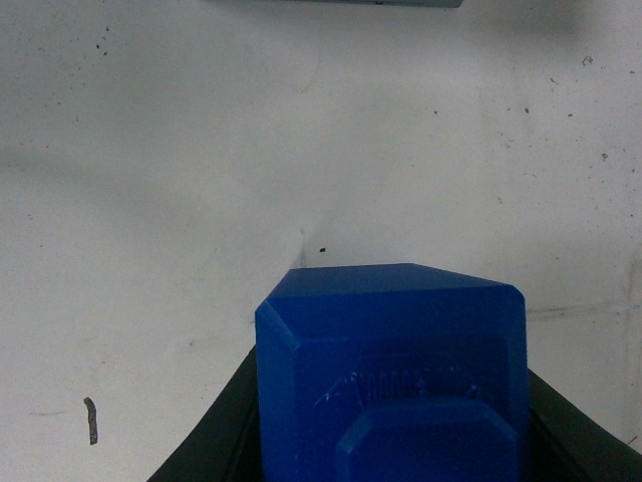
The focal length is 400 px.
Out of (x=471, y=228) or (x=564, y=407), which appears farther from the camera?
(x=471, y=228)

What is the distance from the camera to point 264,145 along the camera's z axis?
5.36 inches

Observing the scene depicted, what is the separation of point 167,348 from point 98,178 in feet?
0.201

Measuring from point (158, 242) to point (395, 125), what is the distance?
9.1 centimetres

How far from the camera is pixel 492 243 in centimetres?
14.3

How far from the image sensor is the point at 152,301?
134 millimetres

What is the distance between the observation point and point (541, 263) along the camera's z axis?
0.474ft

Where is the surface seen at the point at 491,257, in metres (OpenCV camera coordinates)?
(0.061, 0.004, 0.143)

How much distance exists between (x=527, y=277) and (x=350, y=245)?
0.216ft

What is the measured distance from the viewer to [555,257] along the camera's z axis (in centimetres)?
14.5

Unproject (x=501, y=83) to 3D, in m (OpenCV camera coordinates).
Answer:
(0.065, -0.058, 0.143)

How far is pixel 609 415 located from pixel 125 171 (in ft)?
0.637

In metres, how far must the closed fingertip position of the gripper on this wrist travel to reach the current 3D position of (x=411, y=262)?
0.050

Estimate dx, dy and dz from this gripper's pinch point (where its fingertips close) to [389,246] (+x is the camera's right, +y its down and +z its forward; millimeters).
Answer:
(16, -22, 40)

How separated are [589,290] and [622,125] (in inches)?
2.47

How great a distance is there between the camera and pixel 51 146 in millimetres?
130

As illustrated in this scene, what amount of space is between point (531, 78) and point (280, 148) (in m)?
0.094

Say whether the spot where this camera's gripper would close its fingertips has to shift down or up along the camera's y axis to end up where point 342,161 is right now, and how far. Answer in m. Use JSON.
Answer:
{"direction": "up", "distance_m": 0.052}

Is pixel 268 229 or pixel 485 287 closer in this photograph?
pixel 485 287

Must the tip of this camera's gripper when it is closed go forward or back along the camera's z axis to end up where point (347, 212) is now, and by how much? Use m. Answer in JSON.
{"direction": "forward", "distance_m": 0.038}

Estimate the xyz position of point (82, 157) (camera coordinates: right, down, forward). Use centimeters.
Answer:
(-7.9, -2.9, 13.1)

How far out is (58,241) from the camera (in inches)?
5.14

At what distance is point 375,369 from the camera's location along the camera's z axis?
0.060m

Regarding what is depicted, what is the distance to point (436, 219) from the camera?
141 mm

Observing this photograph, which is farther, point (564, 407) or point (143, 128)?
point (143, 128)
